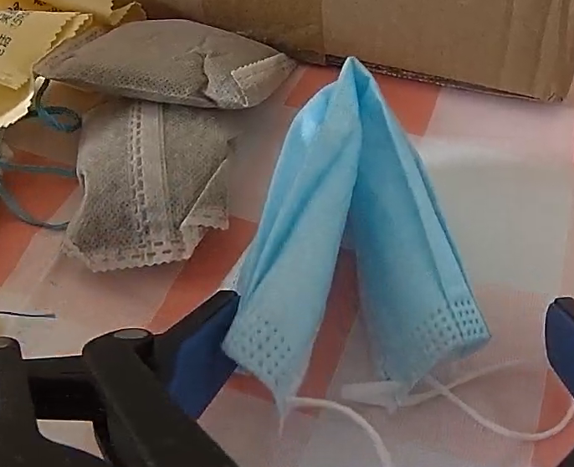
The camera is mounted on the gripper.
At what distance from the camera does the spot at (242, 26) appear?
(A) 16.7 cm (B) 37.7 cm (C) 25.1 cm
(C)
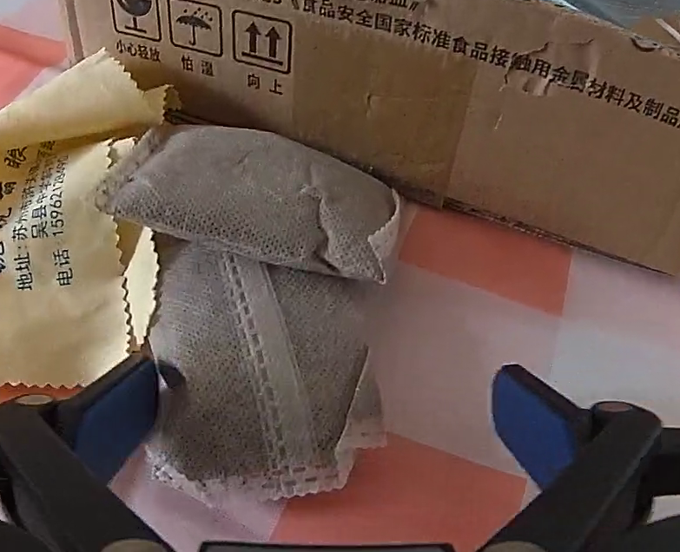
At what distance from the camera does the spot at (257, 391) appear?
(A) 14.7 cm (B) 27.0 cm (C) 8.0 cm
(A)
